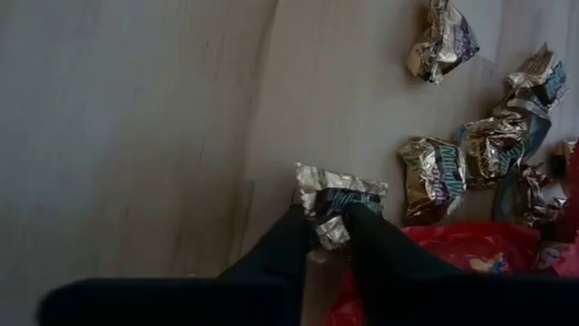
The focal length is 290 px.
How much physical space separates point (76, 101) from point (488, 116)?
0.192 metres

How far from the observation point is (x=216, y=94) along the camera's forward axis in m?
0.104

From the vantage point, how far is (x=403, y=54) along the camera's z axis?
141 mm

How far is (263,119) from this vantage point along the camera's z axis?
0.111 meters

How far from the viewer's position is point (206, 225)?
102mm

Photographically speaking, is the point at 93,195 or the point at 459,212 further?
the point at 459,212

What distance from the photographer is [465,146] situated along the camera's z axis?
14.1 cm

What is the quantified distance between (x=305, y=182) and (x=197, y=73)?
2.10 inches

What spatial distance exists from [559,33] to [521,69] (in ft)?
0.177

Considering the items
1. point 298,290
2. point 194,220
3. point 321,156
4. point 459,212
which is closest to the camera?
point 298,290

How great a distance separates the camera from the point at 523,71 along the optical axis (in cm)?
17.5

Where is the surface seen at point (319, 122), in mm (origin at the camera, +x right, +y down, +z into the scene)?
(11, -17, 121)

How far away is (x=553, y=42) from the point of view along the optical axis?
7.65 inches

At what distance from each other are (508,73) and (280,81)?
0.149 metres

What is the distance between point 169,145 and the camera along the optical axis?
0.321 ft

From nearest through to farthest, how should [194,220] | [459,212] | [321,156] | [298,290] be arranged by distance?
1. [298,290]
2. [194,220]
3. [321,156]
4. [459,212]

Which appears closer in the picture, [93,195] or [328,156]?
[93,195]

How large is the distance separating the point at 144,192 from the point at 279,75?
64 millimetres

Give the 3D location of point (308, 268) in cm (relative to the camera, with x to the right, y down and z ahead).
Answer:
(0.7, 4.1, 11.6)

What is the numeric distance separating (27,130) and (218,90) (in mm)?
56

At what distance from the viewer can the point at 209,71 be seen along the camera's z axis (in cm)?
10.4

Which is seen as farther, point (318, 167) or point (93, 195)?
point (318, 167)

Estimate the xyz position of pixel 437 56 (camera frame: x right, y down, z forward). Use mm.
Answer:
(62, -46, 126)
